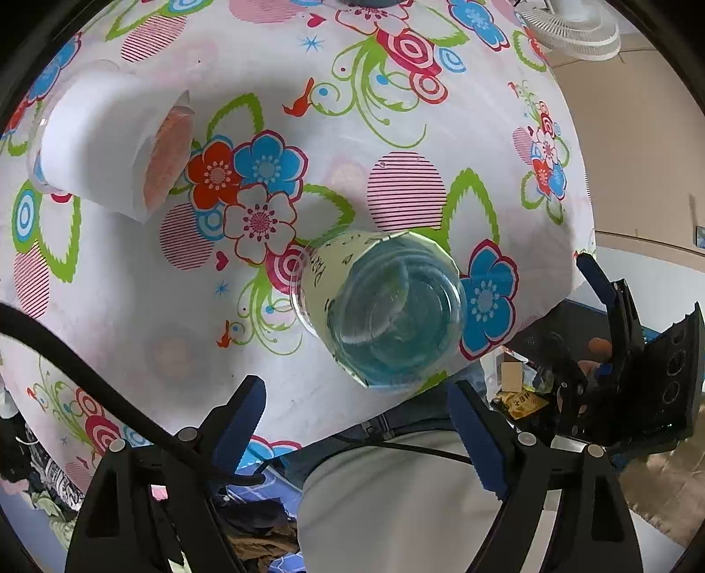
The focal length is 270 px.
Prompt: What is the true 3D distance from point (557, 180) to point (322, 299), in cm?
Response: approximately 26.9 cm

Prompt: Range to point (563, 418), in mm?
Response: approximately 132 mm

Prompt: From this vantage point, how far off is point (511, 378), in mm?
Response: approximately 1124 mm

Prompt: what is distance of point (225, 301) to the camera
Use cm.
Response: approximately 14.3 cm

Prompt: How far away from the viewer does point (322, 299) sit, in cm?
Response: approximately 10.0 cm

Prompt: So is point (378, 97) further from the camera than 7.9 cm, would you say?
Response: yes

